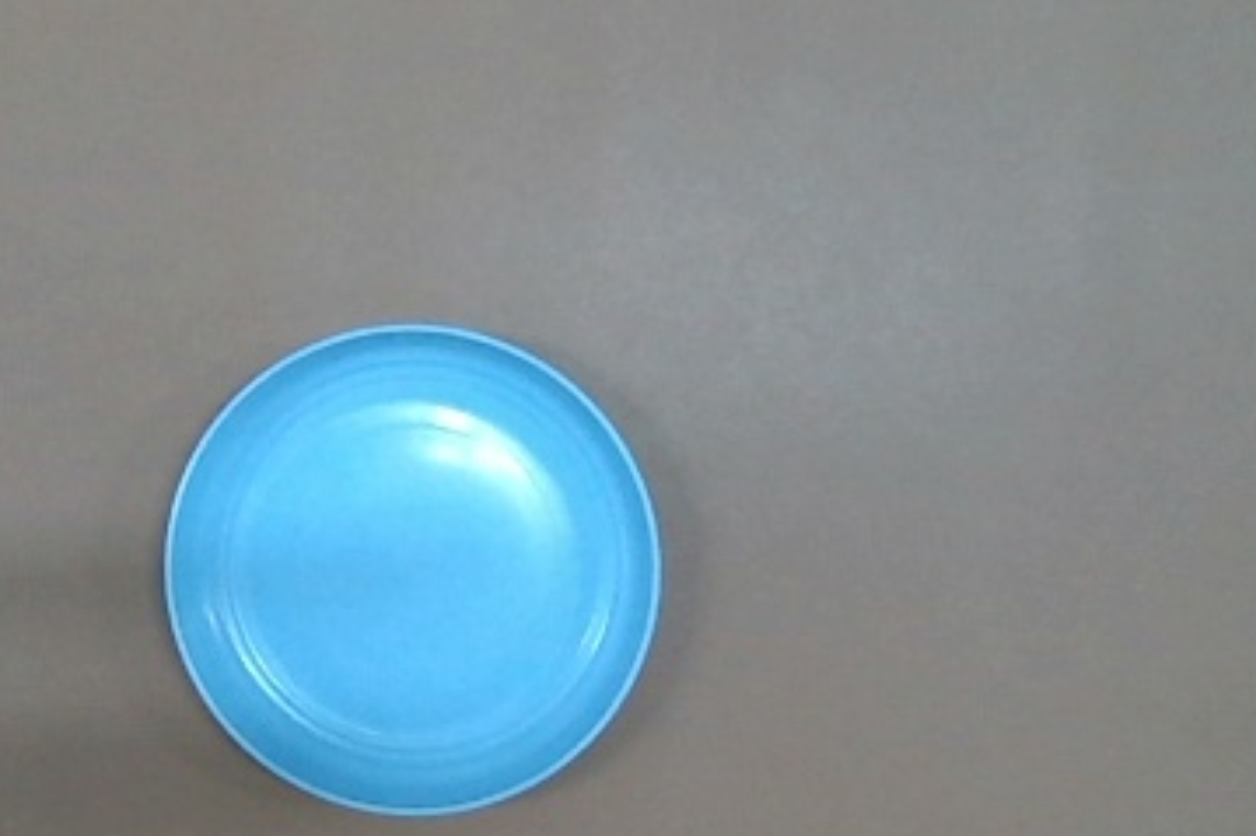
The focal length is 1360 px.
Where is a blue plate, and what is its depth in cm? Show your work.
Location: (414, 568)
Edge pixels: (166, 571), (659, 571)
Apparent span = 659 - 166 = 493 px
Physical span ≈ 19.8 cm
Distance = focal length * physical span / apparent span = 1360 * 19.8 / 493 = 54.6 cm
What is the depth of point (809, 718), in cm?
56.4
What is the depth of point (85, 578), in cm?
57.0
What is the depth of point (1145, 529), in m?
0.553
